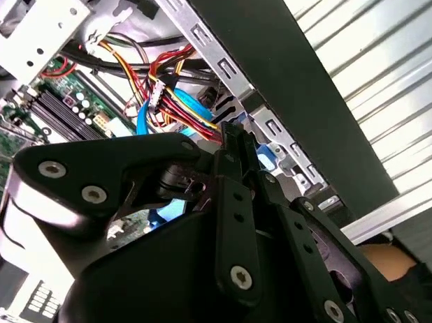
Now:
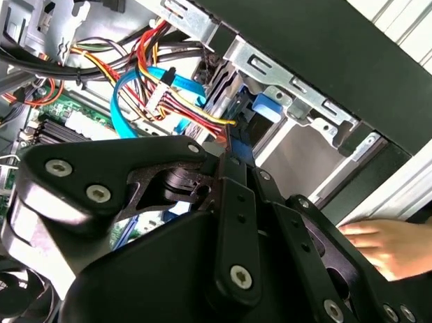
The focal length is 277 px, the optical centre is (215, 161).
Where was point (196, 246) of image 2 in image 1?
on the gripper
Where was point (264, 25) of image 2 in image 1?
[287, 103]
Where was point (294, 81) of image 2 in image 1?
[293, 145]
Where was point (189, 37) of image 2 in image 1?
[210, 68]
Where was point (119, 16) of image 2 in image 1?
[147, 21]
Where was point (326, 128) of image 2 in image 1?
[303, 182]
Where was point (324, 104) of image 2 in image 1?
[309, 167]
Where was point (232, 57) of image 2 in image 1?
[255, 116]
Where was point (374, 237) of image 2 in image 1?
hidden
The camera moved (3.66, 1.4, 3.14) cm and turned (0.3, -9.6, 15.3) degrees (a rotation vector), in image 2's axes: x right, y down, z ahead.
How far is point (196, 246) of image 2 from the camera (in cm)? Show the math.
Match in image 1: it moves with the camera, so can't triangulate
Depth by eye ≈ 7.7 cm
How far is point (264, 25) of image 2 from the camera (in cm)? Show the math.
Match in image 1: (287, 103)
Lens distortion: small
Corrected for the turn = (287, 103) rotated by (-0.3, 9.6, -15.3) degrees = (319, 77)
Parallax in x = 319 − 264 = 55 px
Pixels from centre = 319 − 215 = 104 px
Depth = (focal length × move right − pixels from centre × move ahead) / parallax = (277 × 3.66 − 104 × 3.14) / 55 = (1013.82 − 326.56) / 55 = 687.26 / 55 = 12.5 cm
